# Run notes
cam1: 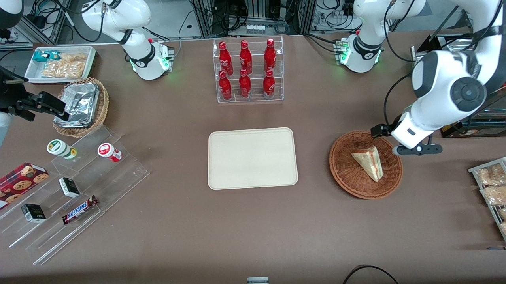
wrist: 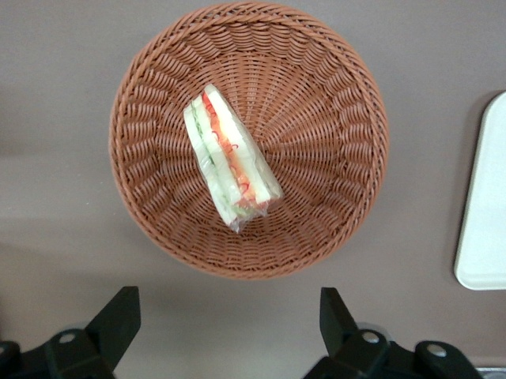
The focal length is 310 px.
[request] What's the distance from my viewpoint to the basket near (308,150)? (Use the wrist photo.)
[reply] 36.0 centimetres
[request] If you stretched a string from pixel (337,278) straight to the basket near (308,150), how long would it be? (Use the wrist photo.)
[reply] 19.1 centimetres
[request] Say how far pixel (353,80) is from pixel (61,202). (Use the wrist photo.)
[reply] 38.0 centimetres
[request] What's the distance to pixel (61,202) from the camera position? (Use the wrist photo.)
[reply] 39.6 centimetres
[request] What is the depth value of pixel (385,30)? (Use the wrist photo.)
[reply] 33.3 centimetres
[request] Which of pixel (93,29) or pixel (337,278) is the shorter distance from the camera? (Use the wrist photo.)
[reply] pixel (93,29)
